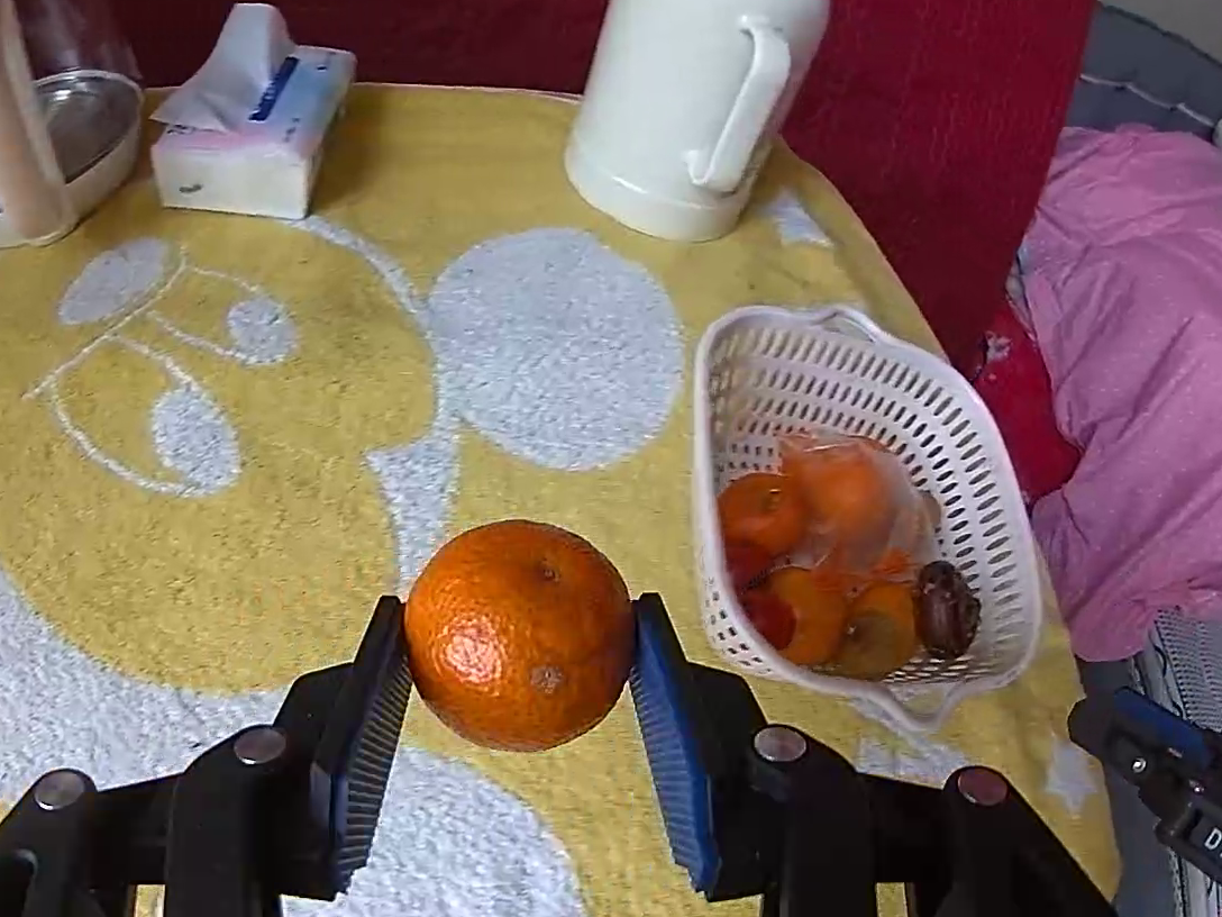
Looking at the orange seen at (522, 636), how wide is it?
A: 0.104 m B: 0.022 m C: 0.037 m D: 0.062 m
C
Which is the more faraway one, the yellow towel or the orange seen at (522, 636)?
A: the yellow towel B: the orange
A
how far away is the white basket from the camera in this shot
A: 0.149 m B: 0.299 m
B
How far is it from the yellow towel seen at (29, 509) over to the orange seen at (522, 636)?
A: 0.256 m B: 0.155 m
A
